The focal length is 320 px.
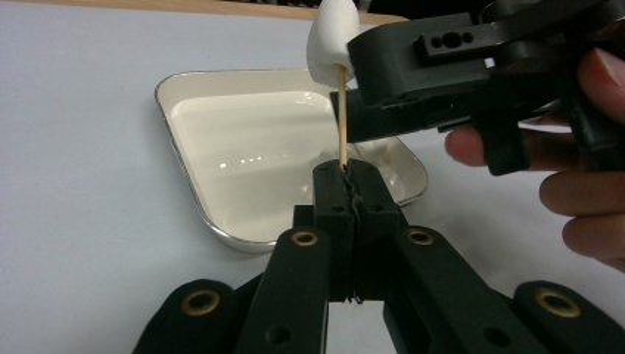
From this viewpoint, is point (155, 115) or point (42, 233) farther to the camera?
point (155, 115)

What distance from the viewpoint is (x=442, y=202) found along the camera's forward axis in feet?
0.76

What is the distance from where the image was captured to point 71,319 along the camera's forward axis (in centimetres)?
12.3

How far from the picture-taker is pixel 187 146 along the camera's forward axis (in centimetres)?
20.1

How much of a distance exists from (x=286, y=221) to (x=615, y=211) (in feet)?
0.46

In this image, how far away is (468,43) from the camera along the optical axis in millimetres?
100

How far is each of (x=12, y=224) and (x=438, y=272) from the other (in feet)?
0.58

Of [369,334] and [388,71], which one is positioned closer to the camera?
[388,71]

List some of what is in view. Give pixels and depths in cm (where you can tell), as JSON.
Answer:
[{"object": "thin wooden skewer", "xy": [342, 117]}, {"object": "white marshmallow", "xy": [330, 40], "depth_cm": 12.6}, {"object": "tray", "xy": [183, 148]}]

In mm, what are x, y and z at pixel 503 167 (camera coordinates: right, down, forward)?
(90, -5, 150)

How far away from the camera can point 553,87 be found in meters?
0.14

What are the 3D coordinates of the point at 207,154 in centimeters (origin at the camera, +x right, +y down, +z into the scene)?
(-6.6, -1.5, 20.0)

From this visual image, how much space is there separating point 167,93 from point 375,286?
0.636 ft

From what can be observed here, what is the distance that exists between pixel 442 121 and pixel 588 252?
3.08 inches

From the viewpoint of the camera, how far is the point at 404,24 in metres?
0.09

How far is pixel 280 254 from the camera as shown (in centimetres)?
6.7

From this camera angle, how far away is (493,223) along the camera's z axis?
0.23 meters

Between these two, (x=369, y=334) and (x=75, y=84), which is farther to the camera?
(x=75, y=84)
